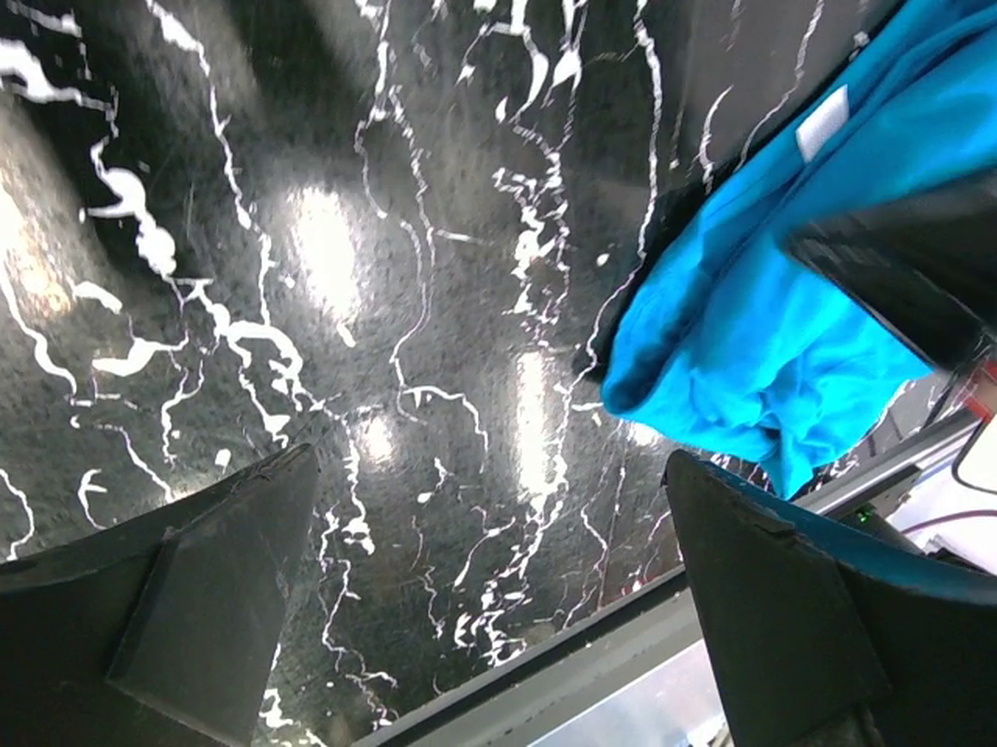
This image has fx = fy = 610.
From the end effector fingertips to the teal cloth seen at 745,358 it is 15.3 cm.
